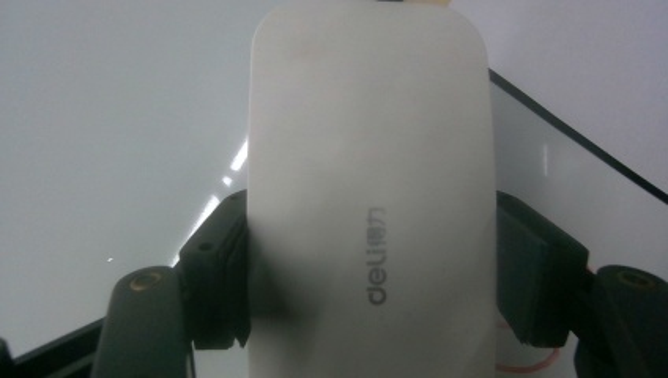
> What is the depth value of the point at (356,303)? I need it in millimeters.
81 mm
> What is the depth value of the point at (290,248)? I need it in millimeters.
83 mm
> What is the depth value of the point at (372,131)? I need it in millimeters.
86 mm
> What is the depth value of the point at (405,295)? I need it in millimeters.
82 mm
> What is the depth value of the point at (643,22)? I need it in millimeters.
220 mm
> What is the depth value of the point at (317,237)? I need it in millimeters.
83 mm
